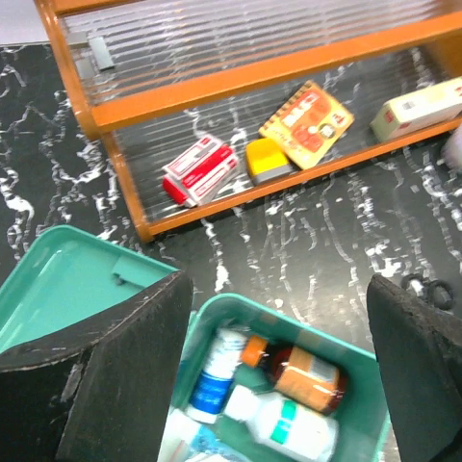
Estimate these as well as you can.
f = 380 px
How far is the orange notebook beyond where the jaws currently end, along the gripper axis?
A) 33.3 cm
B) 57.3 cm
A
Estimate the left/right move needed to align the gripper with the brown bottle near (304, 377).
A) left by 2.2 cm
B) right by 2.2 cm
B
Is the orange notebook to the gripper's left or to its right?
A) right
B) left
A
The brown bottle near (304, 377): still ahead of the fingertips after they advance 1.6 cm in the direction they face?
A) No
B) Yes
B
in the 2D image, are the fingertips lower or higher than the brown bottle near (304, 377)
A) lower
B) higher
B
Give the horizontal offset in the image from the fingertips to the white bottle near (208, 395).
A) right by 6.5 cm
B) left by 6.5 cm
B
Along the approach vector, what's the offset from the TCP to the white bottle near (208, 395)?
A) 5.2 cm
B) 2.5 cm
B
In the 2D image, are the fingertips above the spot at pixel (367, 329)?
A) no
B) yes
B
